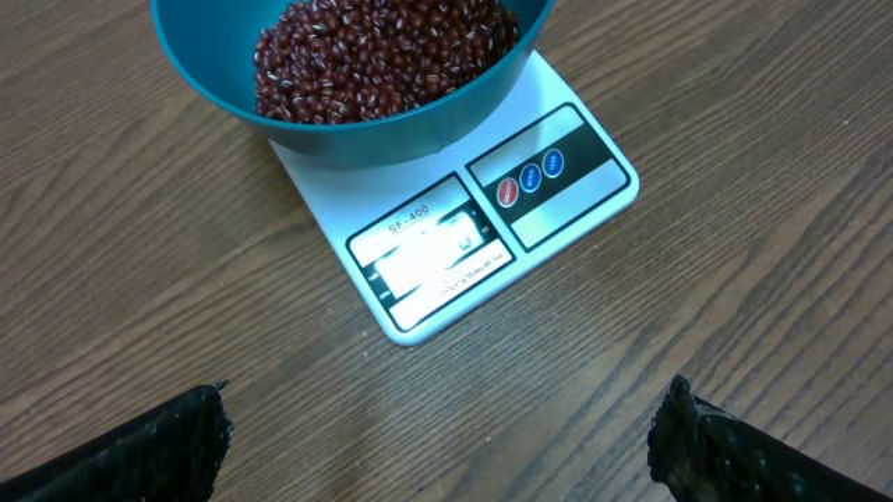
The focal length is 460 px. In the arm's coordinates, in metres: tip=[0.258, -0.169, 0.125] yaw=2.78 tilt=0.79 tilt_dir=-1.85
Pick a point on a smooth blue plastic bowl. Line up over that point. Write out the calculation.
Smooth blue plastic bowl: pixel (209, 28)
Spot straight below the gripper: (468, 411)
Error right in the picture ≈ -0.115 m
Error up in the picture ≈ 0.166 m
Picture right, in the arm's axes = (cos(yaw), sin(yaw)) = (cos(2.78), sin(2.78)) = (-0.935, 0.354)
Picture up, in the arm's axes = (-sin(yaw), cos(yaw)) = (-0.354, -0.935)
Move = error right × picture right + error up × picture up = -0.115 × (-0.935, 0.354) + 0.166 × (-0.354, -0.935) = (0.049, -0.196) m
New position = tip + move = (0.258, -0.169) + (0.049, -0.196) = (0.307, -0.365) m
Length of the move = √(0.049² + (-0.196)²) = 0.202 m
Lined up before the move (within 0.02 m)? 0.202 ≥ 0.02, so no
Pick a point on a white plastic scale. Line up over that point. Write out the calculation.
White plastic scale: pixel (441, 223)
Spot straight below the gripper: (468, 411)
Error right in the picture ≈ -0.013 m
Error up in the picture ≈ 0.090 m
Picture right, in the arm's axes = (cos(yaw), sin(yaw)) = (cos(2.78), sin(2.78)) = (-0.935, 0.354)
Picture up, in the arm's axes = (-sin(yaw), cos(yaw)) = (-0.354, -0.935)
Move = error right × picture right + error up × picture up = -0.013 × (-0.935, 0.354) + 0.090 × (-0.354, -0.935) = (-0.020, -0.089) m
New position = tip + move = (0.258, -0.169) + (-0.020, -0.089) = (0.238, -0.258) m
Length of the move = √((-0.020)² + (-0.089)²) = 0.091 m
Lined up before the move (within 0.02 m)? 0.091 ≥ 0.02, so no
